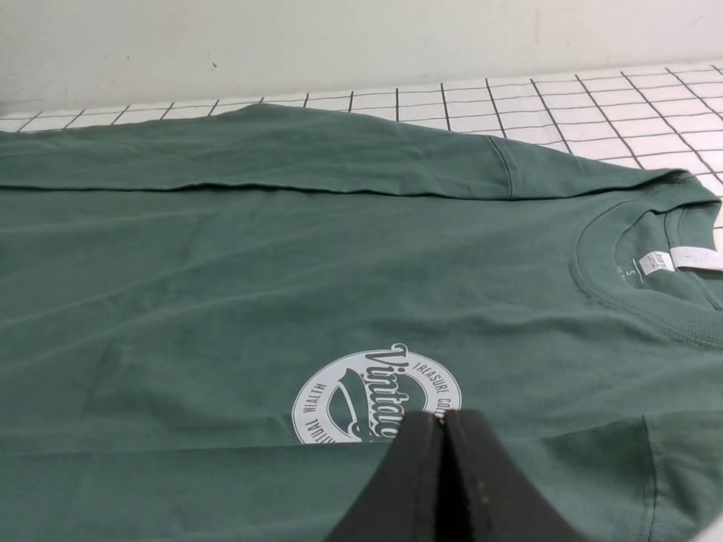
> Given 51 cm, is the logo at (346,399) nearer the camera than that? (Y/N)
Y
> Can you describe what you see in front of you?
A green T-shirt with a round printed design is spread out on a white surface with a black grid, with a pale wall behind it and my dark gripper at the bottom.
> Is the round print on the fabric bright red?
No, it's white.
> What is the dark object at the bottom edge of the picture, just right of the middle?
Your gripper
